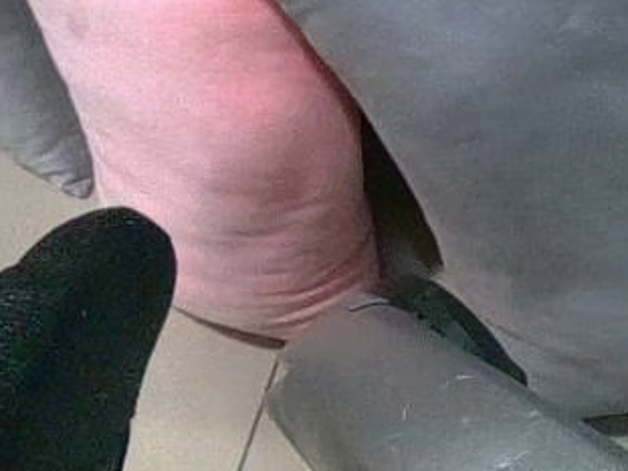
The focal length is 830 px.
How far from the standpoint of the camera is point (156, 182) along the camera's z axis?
55.1 centimetres

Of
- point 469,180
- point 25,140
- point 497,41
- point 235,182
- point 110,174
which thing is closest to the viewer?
point 497,41

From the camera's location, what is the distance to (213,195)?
20.71 inches

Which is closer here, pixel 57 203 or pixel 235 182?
pixel 235 182

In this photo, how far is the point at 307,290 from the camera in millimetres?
598

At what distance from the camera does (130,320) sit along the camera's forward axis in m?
0.087

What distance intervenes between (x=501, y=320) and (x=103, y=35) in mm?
300

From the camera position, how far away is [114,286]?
0.084 meters

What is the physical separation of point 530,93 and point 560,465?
216mm

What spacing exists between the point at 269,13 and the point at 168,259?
33.9 cm

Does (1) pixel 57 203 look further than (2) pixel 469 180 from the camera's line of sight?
Yes

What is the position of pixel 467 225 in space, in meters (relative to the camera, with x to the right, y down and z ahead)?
(0.087, -0.006, 0.462)

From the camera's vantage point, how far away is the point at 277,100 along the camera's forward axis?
0.456m

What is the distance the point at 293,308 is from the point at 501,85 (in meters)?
0.292

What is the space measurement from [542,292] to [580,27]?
0.572 ft

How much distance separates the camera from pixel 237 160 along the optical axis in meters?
0.493

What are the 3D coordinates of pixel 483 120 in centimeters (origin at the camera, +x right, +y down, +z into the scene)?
(8.2, -5.6, 39.0)

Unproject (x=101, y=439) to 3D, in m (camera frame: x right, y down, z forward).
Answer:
(-0.020, 0.019, 0.079)

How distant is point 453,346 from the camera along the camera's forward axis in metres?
0.263

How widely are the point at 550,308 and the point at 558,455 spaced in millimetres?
287

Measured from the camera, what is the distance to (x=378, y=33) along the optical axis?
37.8cm

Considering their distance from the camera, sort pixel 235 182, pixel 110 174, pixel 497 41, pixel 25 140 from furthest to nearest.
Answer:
pixel 25 140 > pixel 110 174 > pixel 235 182 > pixel 497 41

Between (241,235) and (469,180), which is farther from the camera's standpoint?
(241,235)
